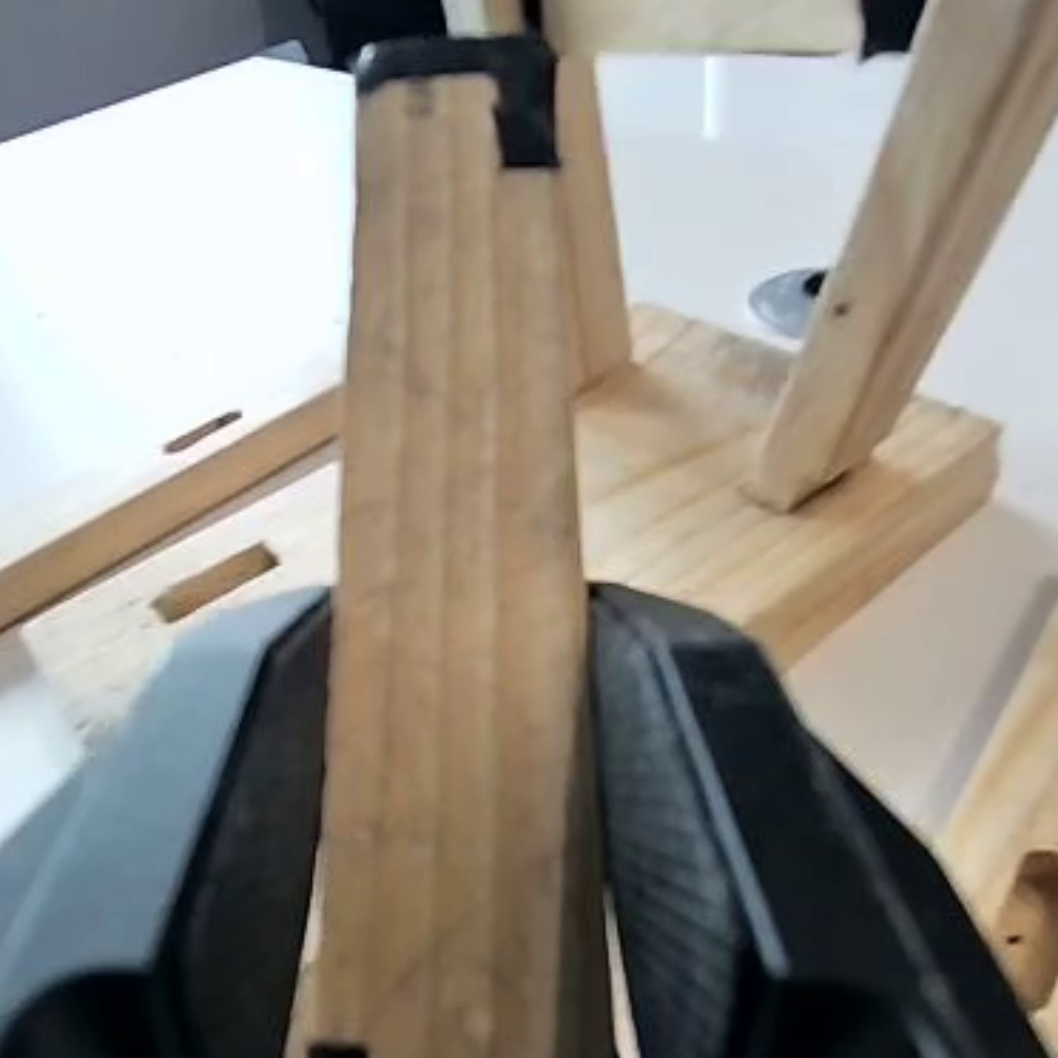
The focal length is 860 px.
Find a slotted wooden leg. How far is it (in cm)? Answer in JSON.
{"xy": [465, 951], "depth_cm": 7.9}
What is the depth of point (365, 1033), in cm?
7.7
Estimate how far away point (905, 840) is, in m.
0.061
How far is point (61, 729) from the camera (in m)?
0.237
